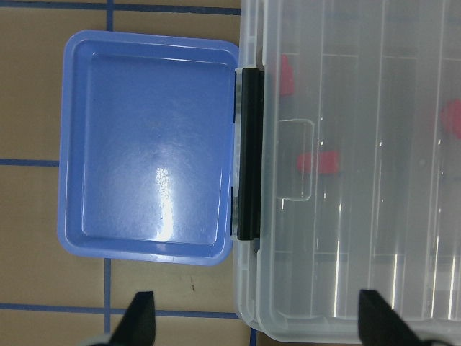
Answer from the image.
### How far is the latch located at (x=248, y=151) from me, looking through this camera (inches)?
13.4 inches

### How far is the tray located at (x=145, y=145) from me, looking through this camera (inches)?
20.2 inches

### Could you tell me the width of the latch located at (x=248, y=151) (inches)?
1.1 inches

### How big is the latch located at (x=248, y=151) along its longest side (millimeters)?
177 millimeters

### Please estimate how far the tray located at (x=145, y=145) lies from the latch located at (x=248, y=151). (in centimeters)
23.1 centimeters

